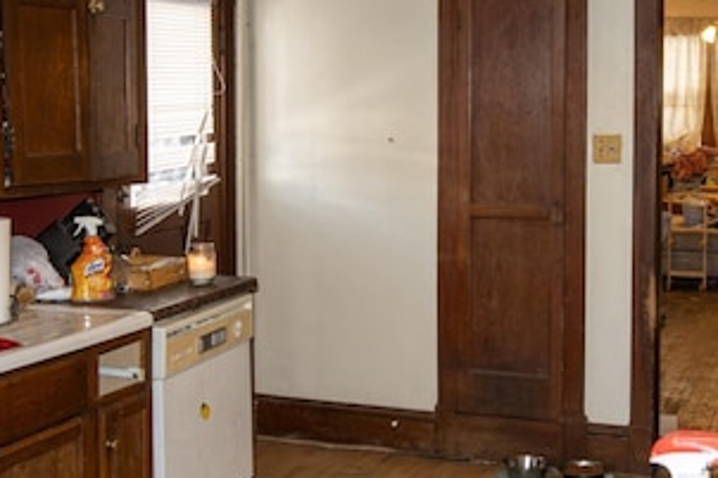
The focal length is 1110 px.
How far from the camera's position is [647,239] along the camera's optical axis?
14.0 feet

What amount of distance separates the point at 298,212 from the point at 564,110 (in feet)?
4.21

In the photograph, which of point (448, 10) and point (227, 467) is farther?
point (448, 10)

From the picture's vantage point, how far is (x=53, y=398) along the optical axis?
3003mm

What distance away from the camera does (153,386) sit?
11.2 feet

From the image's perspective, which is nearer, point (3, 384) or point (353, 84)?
point (3, 384)

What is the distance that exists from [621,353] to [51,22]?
8.07 ft

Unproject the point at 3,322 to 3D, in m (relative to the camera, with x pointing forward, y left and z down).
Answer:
(3.19, 0.97, 0.22)

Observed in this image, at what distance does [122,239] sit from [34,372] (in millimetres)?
1407

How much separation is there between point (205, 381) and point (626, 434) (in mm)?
1753

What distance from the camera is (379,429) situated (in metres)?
4.81

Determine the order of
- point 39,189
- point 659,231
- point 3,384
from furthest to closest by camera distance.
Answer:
point 659,231, point 39,189, point 3,384

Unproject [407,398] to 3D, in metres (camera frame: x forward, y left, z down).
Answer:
(4.76, -0.21, 0.67)

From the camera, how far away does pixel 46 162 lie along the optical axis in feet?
11.0

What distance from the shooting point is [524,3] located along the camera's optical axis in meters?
4.36

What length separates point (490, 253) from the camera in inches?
179

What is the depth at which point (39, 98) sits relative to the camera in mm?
3317

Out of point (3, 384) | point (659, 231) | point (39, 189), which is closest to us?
point (3, 384)

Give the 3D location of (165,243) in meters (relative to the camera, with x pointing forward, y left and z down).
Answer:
(4.57, 0.77, 0.01)

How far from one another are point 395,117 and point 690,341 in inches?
120

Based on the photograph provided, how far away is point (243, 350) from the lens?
3877mm

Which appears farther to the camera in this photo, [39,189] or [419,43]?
[419,43]

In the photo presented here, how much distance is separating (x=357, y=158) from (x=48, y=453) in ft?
6.96
